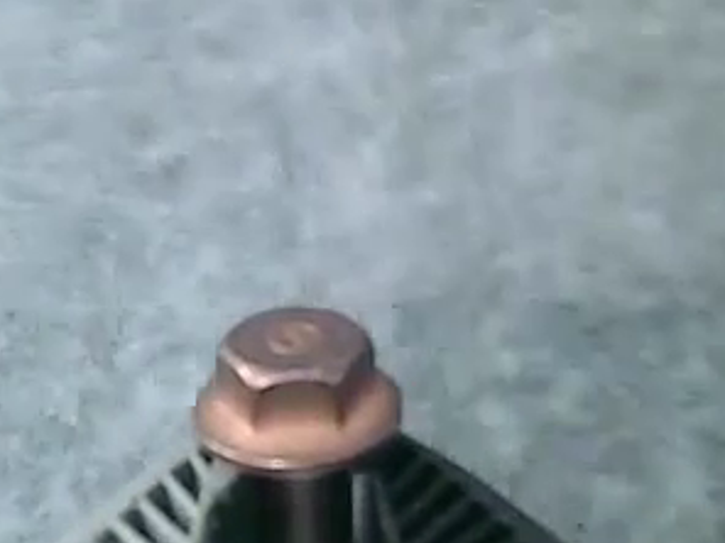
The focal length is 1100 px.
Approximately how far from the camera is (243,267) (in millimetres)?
229

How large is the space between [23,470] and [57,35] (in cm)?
9.8

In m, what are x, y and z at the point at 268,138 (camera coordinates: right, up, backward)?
(-0.020, 0.029, -0.239)

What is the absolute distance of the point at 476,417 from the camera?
214 mm

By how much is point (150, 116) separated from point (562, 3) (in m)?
0.094

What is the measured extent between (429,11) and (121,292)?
0.093m

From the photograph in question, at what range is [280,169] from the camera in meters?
0.237

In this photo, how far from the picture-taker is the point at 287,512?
11.6cm

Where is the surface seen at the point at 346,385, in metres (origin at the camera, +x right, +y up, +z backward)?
(-0.002, -0.012, -0.113)

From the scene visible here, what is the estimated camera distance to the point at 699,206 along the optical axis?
0.740 feet

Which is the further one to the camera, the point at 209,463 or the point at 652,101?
the point at 652,101

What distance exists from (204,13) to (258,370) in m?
0.158

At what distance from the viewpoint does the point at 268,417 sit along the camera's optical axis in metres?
0.113

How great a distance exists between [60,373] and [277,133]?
68 mm

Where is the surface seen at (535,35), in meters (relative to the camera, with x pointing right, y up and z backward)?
(0.038, 0.052, -0.245)

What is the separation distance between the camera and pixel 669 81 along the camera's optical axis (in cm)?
23.7

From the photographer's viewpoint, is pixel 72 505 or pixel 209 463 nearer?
pixel 209 463

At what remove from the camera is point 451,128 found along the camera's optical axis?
0.237 meters

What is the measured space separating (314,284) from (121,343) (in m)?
0.041

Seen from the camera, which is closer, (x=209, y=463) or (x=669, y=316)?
(x=209, y=463)

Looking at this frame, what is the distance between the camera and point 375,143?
23.7cm
